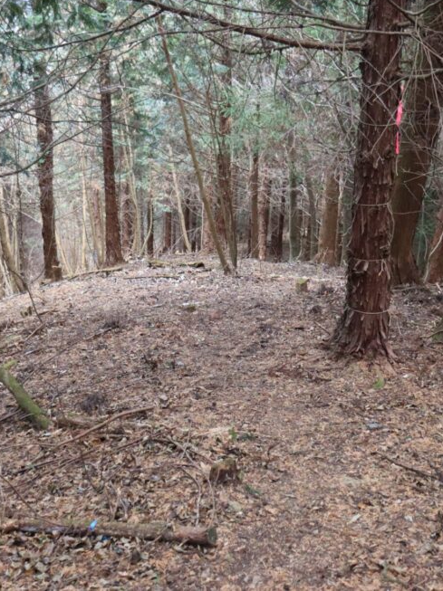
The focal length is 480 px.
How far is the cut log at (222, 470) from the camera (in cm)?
336.3
